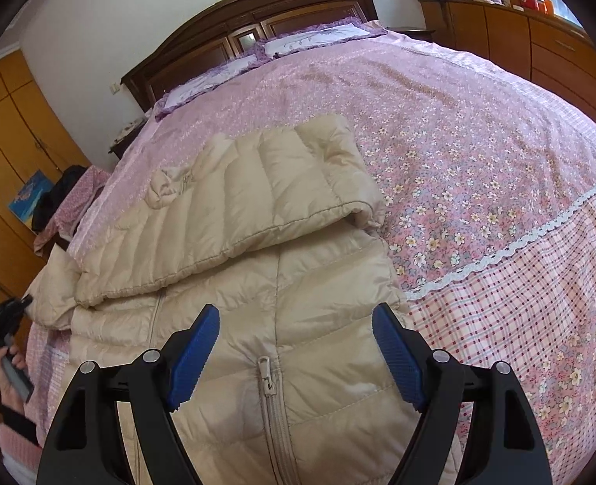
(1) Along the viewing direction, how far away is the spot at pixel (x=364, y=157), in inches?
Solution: 9.9 in
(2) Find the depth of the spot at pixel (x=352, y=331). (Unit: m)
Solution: 0.125 m
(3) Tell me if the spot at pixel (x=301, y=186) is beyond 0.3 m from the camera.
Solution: no
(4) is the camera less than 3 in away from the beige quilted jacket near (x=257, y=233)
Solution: no
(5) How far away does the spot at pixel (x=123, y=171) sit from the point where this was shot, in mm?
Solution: 748 mm
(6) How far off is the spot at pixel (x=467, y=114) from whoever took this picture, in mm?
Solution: 250 mm
